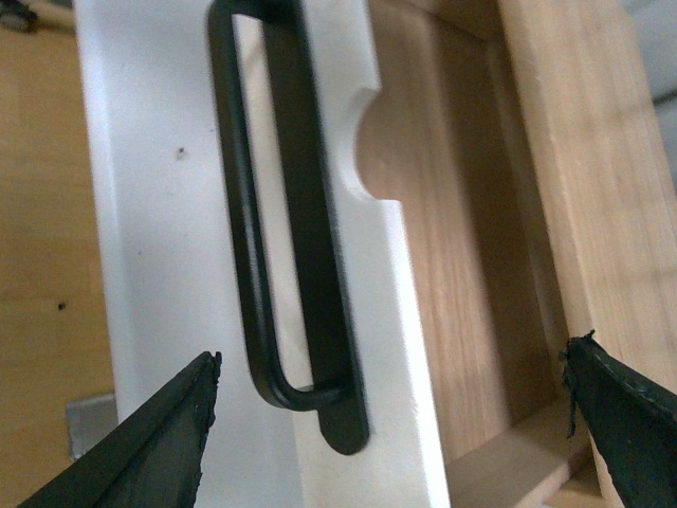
The distance between the lens and the surface at <343, 245> is 15.3cm.
Of the surface at <226, 100> and the surface at <172, 420>, the camera is farther from the surface at <226, 100>.
From the lens, the surface at <204, 169> is about 32.2cm away.
